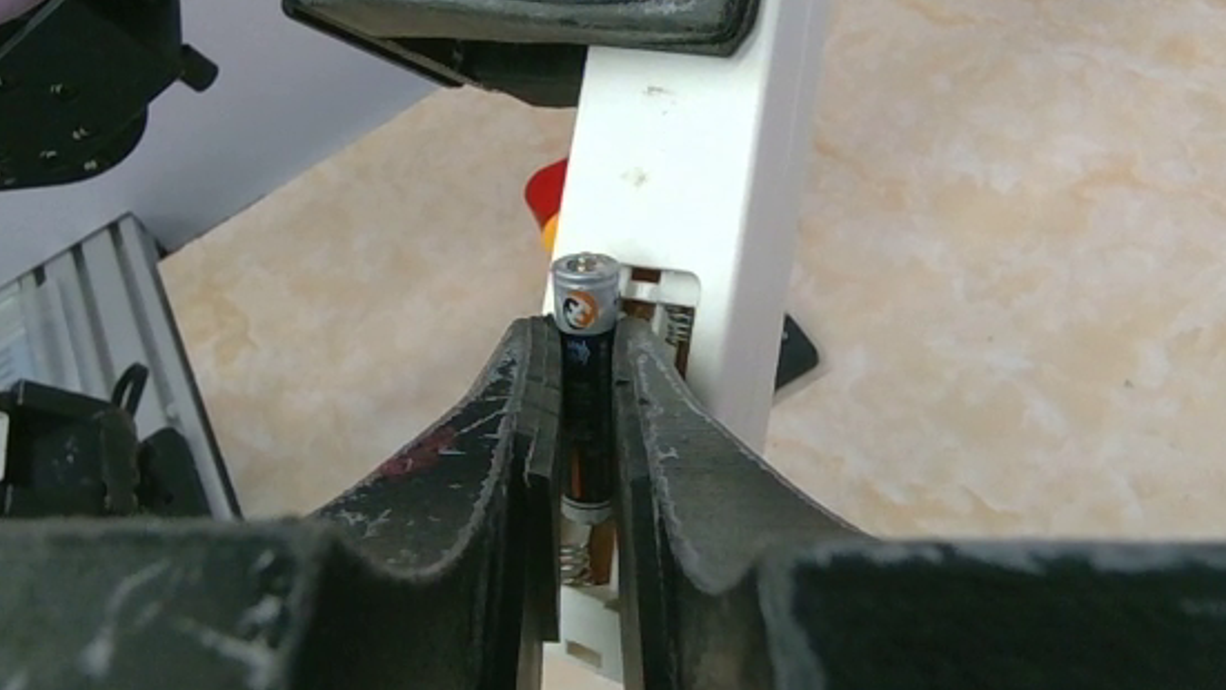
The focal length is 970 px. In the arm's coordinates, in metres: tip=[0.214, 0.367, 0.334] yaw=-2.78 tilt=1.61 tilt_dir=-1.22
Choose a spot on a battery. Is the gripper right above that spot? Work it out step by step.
Battery: at (588, 274)
Spot straight below the gripper: (586, 341)
Error right in the image ≈ 0.004 m
Error up in the image ≈ 0.000 m
Image right, in the arm's axes = (cos(yaw), sin(yaw)) = (cos(-2.78), sin(-2.78)) = (-0.935, -0.354)
Image up, in the arm's axes = (-sin(yaw), cos(yaw)) = (0.354, -0.935)
Move = error right × image right + error up × image up = 0.004 × (-0.935, -0.354) + 0.000 × (0.354, -0.935) = (-0.004, -0.001) m
Target = tip + move = (0.214, 0.367) + (-0.004, -0.001) = (0.210, 0.366) m
Length of the move = √((-0.004)² + (-0.001)²) = 0.004 m
Lined up (within 0.02 m)? 0.004 < 0.02, so yes
